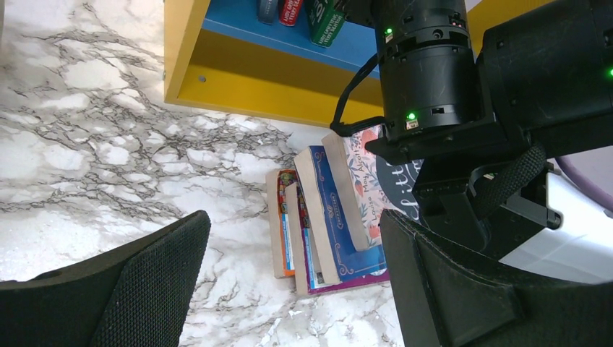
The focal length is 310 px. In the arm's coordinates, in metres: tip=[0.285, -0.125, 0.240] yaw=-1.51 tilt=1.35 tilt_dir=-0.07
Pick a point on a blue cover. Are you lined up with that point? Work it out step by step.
Blue cover: pixel (356, 263)
Spot straight below the gripper: (189, 275)
Gap right in the picture ~ 0.147 m
Gap up in the picture ~ 0.011 m
Picture right, in the arm's axes = (cos(yaw), sin(yaw)) = (cos(-1.51), sin(-1.51)) = (0.061, -0.998)
Picture up, in the arm's axes = (-sin(yaw), cos(yaw)) = (0.998, 0.061)
Move = gap right * picture right + gap up * picture up = 0.147 * (0.061, -0.998) + 0.011 * (0.998, 0.061) = (0.020, -0.146) m
New position = tip + move = (0.285, -0.125) + (0.020, -0.146) = (0.305, -0.271) m
Distance to move = sqrt(0.020**2 + (-0.146)**2) = 0.147 m
Lined up (within 0.02 m)? 0.147 >= 0.02, so no
